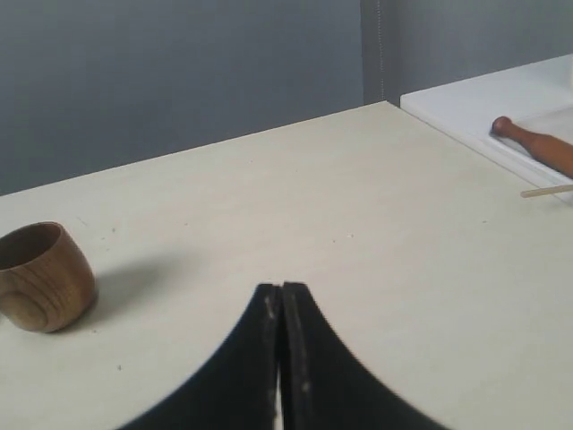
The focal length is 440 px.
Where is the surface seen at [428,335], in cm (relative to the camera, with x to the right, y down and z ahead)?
(10.4, 10.1, 32.3)

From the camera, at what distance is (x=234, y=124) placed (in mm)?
946

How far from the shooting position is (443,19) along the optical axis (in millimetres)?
1016

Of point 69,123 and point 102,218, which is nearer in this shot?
point 102,218

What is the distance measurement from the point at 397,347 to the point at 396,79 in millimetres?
837

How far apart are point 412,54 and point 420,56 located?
0.024 meters

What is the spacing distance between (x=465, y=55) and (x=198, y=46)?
64.6 centimetres

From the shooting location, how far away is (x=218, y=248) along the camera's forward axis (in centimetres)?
44.9

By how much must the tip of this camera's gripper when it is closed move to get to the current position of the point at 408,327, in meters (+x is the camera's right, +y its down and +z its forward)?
(0.093, 0.066, 0.212)

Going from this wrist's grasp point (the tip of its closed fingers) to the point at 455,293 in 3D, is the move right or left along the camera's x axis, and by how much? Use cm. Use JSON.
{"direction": "right", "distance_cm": 13.6}

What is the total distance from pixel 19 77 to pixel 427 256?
0.751 meters

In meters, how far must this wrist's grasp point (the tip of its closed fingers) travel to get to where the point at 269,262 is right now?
0.301

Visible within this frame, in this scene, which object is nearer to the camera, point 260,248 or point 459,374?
point 459,374

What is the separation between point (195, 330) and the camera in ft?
1.184

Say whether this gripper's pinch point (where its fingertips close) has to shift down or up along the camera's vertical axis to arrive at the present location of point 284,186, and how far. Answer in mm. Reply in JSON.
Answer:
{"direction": "up", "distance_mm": 44}

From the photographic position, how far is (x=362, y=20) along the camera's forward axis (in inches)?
37.18

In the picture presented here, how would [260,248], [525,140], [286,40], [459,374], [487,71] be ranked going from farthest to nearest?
[487,71] → [286,40] → [525,140] → [260,248] → [459,374]

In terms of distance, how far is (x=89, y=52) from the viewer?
0.795 m

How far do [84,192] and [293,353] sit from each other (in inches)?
22.98

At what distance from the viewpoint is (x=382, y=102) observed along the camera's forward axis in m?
0.712

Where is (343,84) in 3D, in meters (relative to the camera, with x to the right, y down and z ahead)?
(0.131, -0.253, 0.996)

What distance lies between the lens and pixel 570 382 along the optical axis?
0.913 ft

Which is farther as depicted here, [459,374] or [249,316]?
[459,374]

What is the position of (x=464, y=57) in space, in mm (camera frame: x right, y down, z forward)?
(434, -338, 1079)

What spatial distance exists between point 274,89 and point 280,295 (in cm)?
87.4

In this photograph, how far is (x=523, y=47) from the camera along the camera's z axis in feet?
3.690

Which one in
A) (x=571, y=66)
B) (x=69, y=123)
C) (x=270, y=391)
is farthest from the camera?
(x=69, y=123)
